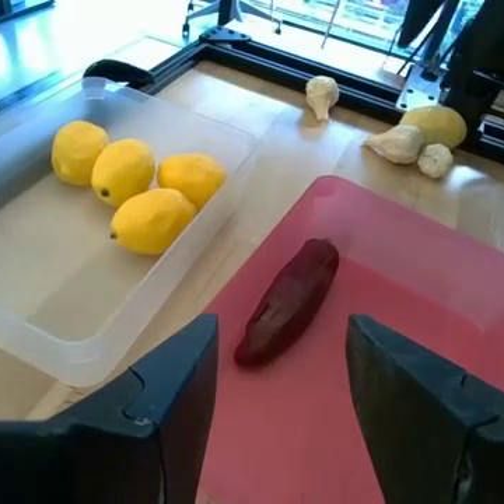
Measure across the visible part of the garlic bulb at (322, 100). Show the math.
Real span ≈ 5.8 cm
Endpoints: (322, 76), (322, 121)
Span in pixels = 121 − 76 = 45 px
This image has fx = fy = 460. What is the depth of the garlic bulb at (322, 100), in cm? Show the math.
Depth = focal length × real span ÷ span in pixels = 460 × 5.8 ÷ 45 = 59.3 cm
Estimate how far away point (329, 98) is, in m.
0.578
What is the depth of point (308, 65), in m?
0.647
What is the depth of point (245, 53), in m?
0.638
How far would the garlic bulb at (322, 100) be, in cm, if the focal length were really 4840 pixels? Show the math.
Depth = focal length × real span ÷ span in pixels = 4840 × 5.8 ÷ 45 = 623.8 cm
